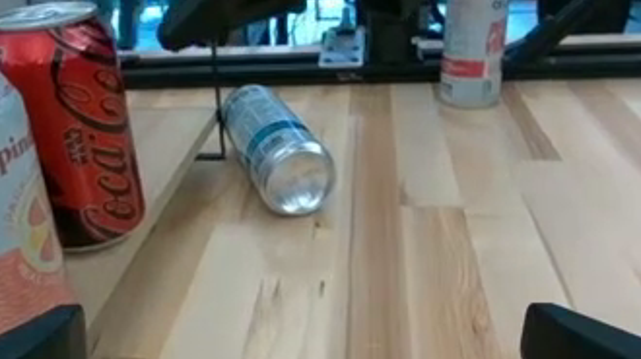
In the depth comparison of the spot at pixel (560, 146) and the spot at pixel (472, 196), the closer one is the spot at pixel (472, 196).
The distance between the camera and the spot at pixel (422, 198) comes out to 500 mm.
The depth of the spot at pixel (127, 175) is 347 mm.
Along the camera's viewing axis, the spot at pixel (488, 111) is 665 mm out.
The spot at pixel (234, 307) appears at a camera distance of 375 mm.
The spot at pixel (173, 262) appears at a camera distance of 420 mm.
